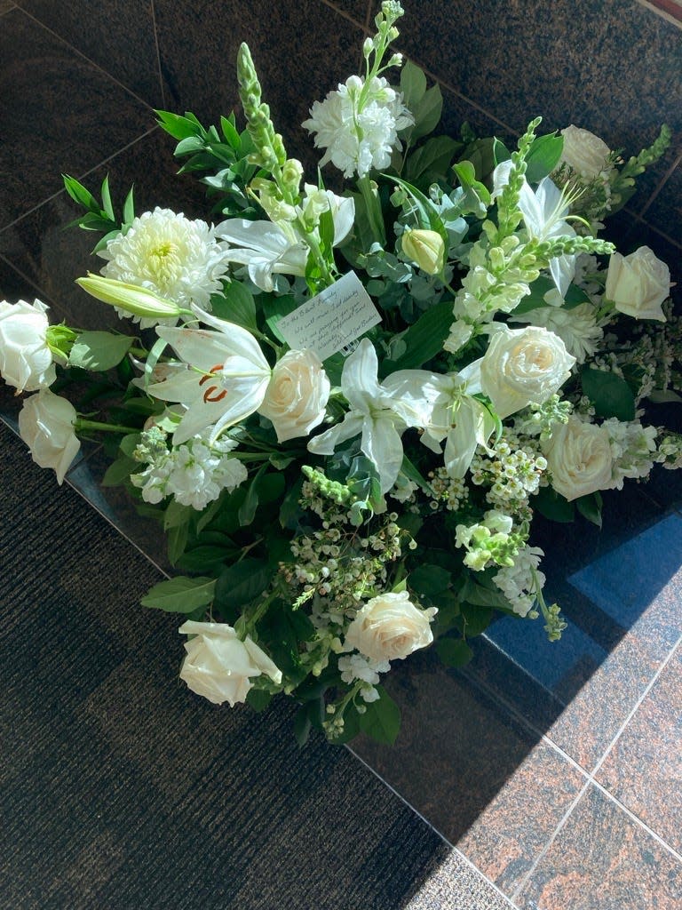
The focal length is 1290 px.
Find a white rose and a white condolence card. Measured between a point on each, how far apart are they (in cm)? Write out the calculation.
White rose: at (223, 662), depth ≈ 118.0 cm
White condolence card: at (331, 318), depth ≈ 110.8 cm
Gap across the image ≈ 32.2 cm
Depth gap = 118.0 − 110.8 = 7.2 cm
Total distance = √(gap across the image² + depth gap²) = √(32.2² + 7.2²) = 33.0 cm
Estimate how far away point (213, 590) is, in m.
1.28
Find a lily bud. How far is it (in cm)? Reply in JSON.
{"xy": [129, 298], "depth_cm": 103.6}
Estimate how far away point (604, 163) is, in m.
1.28
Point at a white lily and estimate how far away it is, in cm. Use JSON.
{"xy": [370, 417], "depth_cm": 109.9}
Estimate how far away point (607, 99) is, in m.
1.30
